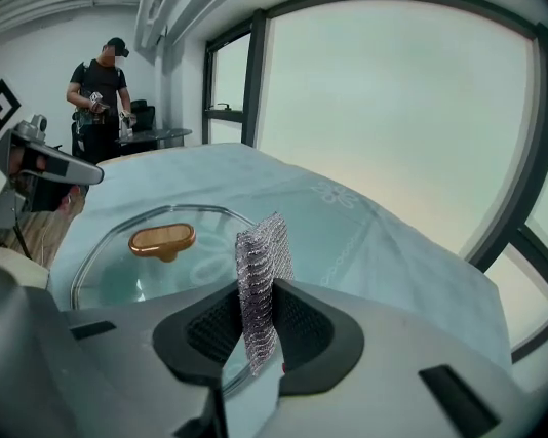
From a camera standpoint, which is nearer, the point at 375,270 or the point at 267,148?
the point at 375,270

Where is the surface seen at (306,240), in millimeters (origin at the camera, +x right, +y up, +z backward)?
(60, -40, -287)

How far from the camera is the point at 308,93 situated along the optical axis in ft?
2.55

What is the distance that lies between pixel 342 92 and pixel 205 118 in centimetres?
167.7

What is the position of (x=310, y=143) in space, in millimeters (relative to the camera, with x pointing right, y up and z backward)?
(243, 485, -920)

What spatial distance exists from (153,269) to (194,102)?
207.1 centimetres

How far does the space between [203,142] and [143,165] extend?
5.497 ft

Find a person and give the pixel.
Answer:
[102, 96]

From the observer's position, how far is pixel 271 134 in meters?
1.11

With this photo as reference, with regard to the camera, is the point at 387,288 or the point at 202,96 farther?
the point at 202,96

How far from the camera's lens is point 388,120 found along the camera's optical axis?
1.869 feet

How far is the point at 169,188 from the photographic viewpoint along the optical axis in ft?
1.12

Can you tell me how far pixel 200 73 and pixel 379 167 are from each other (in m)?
2.07

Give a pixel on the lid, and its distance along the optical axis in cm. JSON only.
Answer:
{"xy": [126, 270], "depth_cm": 16.1}

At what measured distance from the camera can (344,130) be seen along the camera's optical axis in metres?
0.74

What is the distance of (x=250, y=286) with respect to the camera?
86 mm

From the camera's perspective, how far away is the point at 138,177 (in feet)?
1.18

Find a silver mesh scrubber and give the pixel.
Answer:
(261, 270)

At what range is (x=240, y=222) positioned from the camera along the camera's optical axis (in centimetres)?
29.4

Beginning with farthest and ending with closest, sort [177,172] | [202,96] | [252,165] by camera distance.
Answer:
[202,96], [252,165], [177,172]
